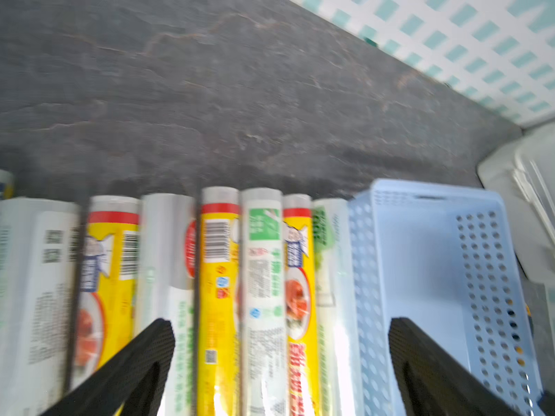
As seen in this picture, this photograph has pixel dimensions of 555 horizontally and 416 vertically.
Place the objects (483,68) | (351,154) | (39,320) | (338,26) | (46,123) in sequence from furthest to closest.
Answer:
1. (483,68)
2. (338,26)
3. (351,154)
4. (46,123)
5. (39,320)

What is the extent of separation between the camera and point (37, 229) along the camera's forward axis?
0.577 feet

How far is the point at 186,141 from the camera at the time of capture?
0.273 meters

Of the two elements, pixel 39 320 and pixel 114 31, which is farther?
pixel 114 31

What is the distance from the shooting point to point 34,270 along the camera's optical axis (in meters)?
0.171

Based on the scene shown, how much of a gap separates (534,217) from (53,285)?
2.252 ft

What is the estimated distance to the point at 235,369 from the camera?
0.220 m

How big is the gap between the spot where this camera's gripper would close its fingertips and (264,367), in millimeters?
156

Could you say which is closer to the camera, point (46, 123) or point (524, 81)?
point (46, 123)

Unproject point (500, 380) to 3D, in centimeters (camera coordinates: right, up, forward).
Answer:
(31.4, -22.8, 33.4)

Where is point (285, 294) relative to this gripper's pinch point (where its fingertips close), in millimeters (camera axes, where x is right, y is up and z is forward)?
(9, -40, 161)

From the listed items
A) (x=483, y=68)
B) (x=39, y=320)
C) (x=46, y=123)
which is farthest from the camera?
(x=483, y=68)

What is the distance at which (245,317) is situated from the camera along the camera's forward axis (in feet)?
0.748

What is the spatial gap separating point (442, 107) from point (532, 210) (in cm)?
23.9

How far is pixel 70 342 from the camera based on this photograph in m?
0.199

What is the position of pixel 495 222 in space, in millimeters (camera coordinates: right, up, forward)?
(335, -20, 359)

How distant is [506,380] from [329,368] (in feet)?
0.910

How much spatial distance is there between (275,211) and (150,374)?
7.23 inches

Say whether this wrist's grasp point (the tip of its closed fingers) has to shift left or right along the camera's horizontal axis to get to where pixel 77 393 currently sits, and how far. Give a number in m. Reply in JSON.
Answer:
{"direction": "left", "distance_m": 0.046}

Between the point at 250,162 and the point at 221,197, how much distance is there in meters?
0.078

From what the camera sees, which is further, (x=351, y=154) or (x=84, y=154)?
(x=351, y=154)

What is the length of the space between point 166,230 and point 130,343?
0.480 ft

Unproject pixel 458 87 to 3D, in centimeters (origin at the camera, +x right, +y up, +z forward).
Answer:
(41.1, 25.7, 52.6)

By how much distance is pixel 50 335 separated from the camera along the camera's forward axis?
174mm

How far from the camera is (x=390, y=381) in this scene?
0.228m

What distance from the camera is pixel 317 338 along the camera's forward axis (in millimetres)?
264

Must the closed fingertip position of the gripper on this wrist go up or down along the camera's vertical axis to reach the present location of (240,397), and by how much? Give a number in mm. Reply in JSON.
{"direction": "down", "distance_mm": 116}
